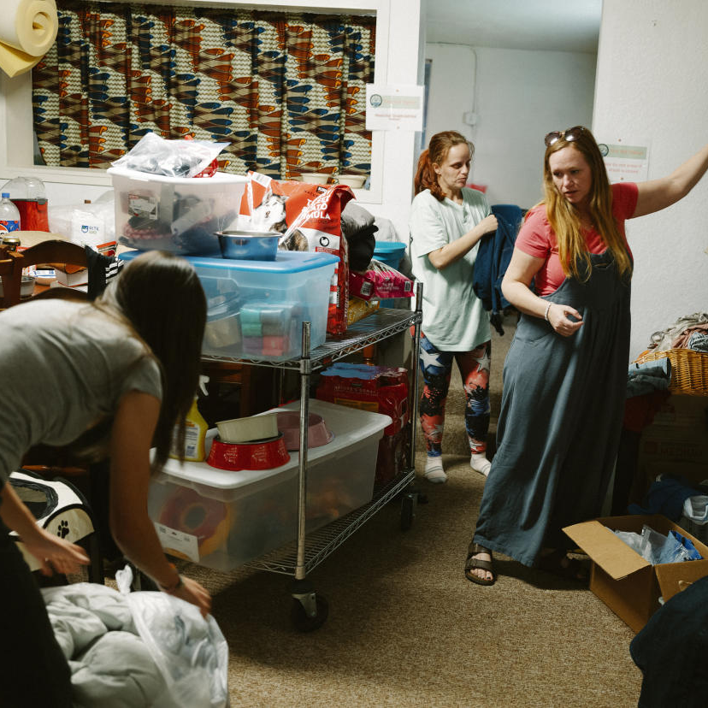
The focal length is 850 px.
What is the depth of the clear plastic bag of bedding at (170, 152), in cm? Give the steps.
Opposite edges: (112, 165), (228, 144)
Real size ≈ 32.3 cm
Size in the image = √((228 − 112)² + (165 − 144)²) = 118 px
Distance from the camera = focal length × real size / size in the image = 850 × 32.3 / 118 = 232.7 cm
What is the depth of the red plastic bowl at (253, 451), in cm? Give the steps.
Opposite edges: (206, 459), (290, 457)
Real size ≈ 23.0 cm
Size in the image = √((290 − 206)² + (459 − 457)²) = 84 px
Distance from the camera = focal length × real size / size in the image = 850 × 23.0 / 84 = 232.7 cm
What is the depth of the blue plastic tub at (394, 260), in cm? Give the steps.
Opposite edges: (389, 241), (392, 307)
Real size ≈ 28.8 cm
Size in the image = √((392 − 389)² + (307 − 241)²) = 66 px
Distance from the camera = focal length × real size / size in the image = 850 × 28.8 / 66 = 370.9 cm
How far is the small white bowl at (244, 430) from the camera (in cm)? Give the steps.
Opposite edges: (218, 435), (278, 424)
Real size ≈ 17.0 cm
Size in the image = √((278 − 218)² + (435 − 424)²) = 61 px
Distance from the camera = focal length × real size / size in the image = 850 × 17.0 / 61 = 236.9 cm
